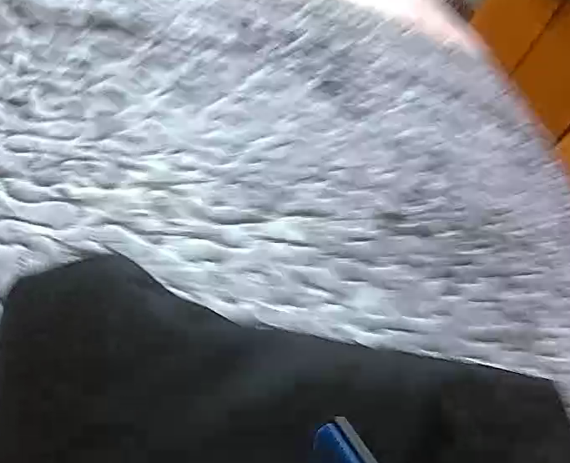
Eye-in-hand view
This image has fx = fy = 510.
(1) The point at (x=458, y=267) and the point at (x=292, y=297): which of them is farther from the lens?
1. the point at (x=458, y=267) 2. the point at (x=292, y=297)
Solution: 1. the point at (x=458, y=267)
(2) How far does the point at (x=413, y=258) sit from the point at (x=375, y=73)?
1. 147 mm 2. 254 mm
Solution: 2. 254 mm
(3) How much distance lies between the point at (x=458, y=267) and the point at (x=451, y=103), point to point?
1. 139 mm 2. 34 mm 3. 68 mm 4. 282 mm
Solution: 4. 282 mm
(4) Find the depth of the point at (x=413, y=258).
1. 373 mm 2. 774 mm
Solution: 1. 373 mm
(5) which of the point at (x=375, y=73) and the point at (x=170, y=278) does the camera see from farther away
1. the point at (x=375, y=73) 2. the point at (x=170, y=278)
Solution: 1. the point at (x=375, y=73)
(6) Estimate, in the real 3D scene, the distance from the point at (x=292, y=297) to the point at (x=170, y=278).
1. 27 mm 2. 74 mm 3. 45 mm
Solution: 2. 74 mm
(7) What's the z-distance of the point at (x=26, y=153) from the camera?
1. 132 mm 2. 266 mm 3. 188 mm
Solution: 2. 266 mm
